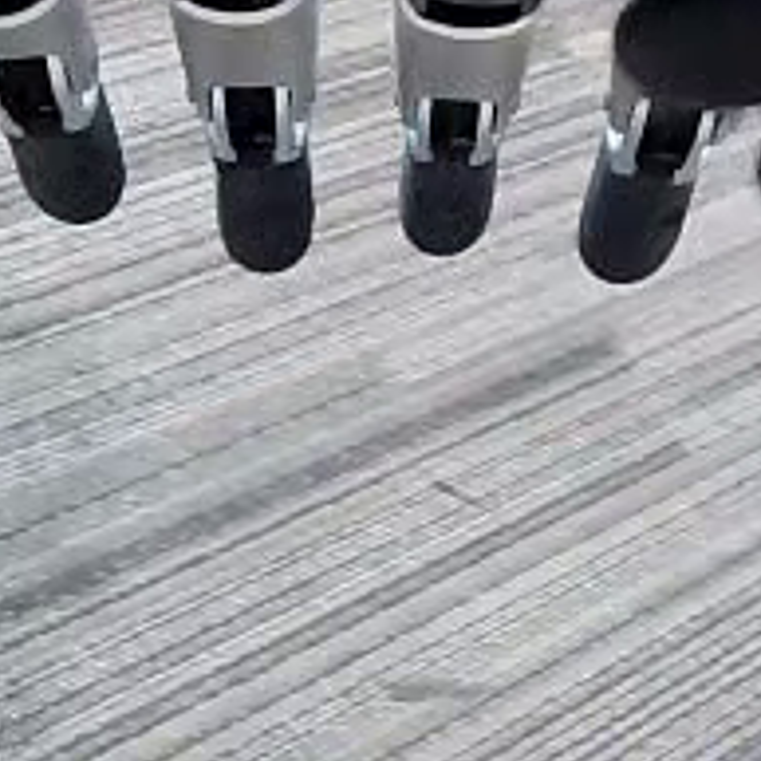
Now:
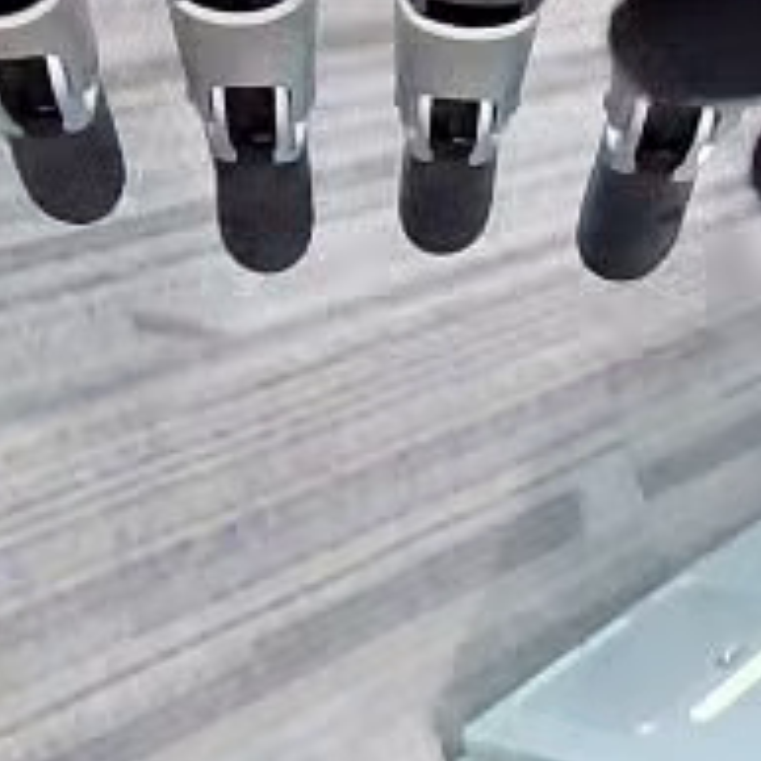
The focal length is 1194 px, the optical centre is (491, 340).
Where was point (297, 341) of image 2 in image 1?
[557, 679]
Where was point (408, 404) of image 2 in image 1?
[685, 722]
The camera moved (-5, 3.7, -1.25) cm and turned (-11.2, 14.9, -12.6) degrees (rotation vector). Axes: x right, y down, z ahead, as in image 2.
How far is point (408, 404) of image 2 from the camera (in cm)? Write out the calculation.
Match in image 1: (685, 722)
Lens distortion: small
With the camera's turn undone = (685, 722) rotated by (11.2, -14.9, 12.6) degrees = (313, 475)
Parallax in x = 313 − 408 = -95 px
Pixels from centre = 313 − 491 = -178 px
Depth = (focal length × move right − pixels from centre × move ahead) ÷ parallax = (1194 × (-5) − (-178) × (-1.25)) ÷ (-95) = (-5970 − 222.5) ÷ (-95) = -6192.5 ÷ (-95) = 65.2 cm
